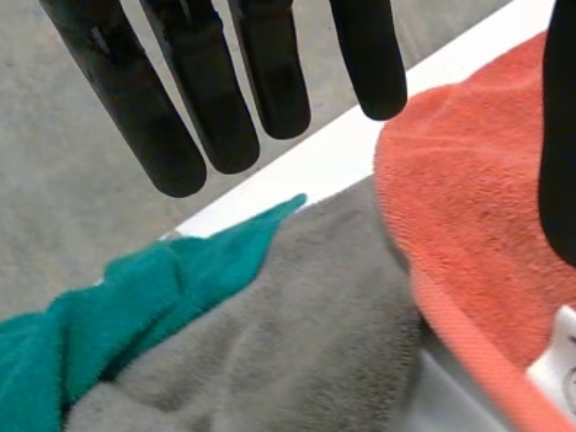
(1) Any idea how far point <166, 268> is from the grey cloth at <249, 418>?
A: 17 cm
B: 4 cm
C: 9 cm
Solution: A
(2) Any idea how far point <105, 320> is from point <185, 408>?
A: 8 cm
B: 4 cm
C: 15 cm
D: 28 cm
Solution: A
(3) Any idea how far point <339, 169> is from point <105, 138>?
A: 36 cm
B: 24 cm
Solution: B
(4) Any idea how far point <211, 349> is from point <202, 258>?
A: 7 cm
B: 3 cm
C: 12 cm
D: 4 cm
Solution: C
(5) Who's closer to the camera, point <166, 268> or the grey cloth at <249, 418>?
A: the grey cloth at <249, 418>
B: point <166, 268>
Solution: A
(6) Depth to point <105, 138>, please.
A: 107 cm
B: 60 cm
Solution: B
